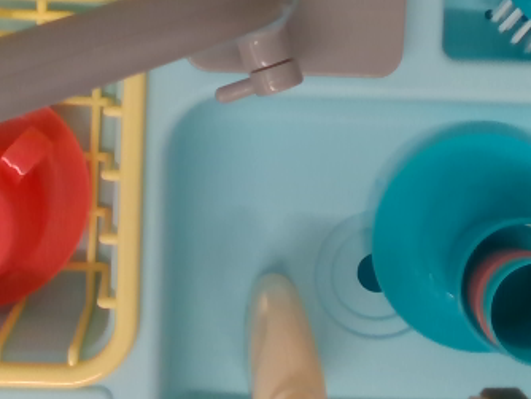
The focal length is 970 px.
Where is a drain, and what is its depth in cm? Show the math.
Pixel: (355, 302)
Endpoints: (334, 229), (372, 335)
Size in the image = √((372 - 334)² + (335 - 229)²) = 113 px
Actual size ≈ 5.3 cm
Distance from the camera = focal length × actual size / size in the image = 970 × 5.3 / 113 = 45.5 cm
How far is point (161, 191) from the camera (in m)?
0.39
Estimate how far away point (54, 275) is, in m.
0.43
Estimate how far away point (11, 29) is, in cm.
41.8
